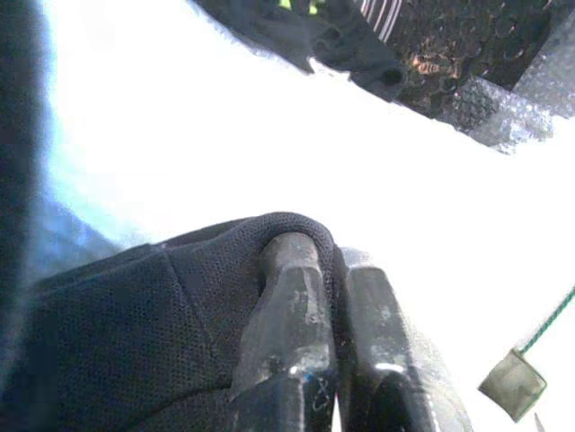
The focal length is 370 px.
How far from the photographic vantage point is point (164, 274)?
9.6 centimetres

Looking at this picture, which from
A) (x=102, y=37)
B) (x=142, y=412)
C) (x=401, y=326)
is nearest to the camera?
(x=401, y=326)

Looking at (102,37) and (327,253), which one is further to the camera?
(102,37)

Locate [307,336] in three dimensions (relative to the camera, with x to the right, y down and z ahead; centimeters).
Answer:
(0.3, 1.8, 5.5)

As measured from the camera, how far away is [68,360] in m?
0.09

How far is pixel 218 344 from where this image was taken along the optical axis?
9.1 cm

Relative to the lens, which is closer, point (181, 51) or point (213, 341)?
point (213, 341)

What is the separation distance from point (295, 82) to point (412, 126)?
0.253 feet

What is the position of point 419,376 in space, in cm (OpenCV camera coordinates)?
(1.8, 2.3, 5.2)

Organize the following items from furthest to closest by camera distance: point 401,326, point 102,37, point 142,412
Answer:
point 102,37 → point 142,412 → point 401,326

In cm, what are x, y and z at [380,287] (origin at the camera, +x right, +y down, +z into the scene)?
(1.6, 1.3, 6.6)

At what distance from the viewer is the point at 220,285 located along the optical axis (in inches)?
3.71

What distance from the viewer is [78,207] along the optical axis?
0.12 metres

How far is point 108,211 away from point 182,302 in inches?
2.23

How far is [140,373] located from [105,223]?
61 mm

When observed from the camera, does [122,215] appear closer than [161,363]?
No

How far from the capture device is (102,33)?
0.12 meters

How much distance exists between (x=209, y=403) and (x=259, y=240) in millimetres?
41

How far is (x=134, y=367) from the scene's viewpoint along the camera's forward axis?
3.51 inches

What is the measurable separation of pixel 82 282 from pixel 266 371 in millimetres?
69

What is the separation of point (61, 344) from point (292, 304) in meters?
0.07

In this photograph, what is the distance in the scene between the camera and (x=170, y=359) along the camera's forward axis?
0.09m

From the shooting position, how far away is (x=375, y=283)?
0.223ft
